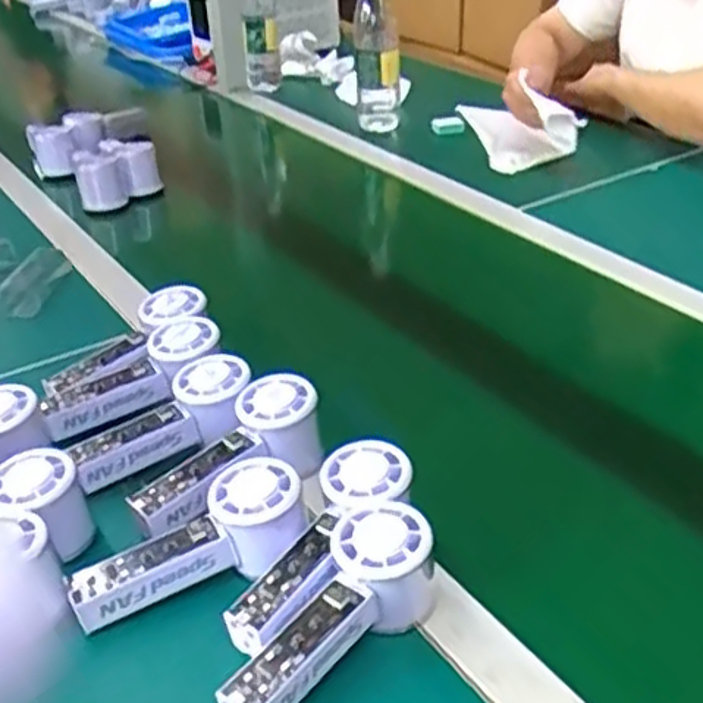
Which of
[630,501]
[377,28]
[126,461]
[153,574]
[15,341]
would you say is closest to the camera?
[153,574]

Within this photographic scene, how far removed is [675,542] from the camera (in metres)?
1.574

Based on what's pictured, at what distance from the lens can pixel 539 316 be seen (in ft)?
5.267

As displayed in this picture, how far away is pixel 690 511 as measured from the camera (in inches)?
62.40

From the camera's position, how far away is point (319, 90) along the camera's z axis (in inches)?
66.45

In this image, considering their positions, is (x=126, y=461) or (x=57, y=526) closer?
(x=57, y=526)

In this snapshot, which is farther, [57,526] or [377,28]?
[377,28]

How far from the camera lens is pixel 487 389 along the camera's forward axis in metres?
1.691

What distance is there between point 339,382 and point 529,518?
1.508ft

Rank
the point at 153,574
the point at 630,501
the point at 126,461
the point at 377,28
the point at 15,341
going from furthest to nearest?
the point at 630,501, the point at 377,28, the point at 15,341, the point at 126,461, the point at 153,574

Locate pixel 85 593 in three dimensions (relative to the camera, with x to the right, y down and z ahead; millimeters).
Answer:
(-156, 142, 514)

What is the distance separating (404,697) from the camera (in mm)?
493

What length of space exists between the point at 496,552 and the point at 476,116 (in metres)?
0.878

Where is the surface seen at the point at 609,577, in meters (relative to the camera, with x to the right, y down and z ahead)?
(0.483, 0.423, 1.637)

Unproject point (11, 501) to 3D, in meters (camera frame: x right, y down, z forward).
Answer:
(-0.212, 0.093, 0.548)

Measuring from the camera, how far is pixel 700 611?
152.5 cm

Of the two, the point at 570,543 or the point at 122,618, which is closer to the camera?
the point at 122,618

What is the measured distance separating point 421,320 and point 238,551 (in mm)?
1139

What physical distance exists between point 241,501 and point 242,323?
1132mm

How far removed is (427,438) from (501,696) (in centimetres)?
124.0

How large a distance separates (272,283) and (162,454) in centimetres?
106.0

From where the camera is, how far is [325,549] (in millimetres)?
530

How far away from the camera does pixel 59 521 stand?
0.564m
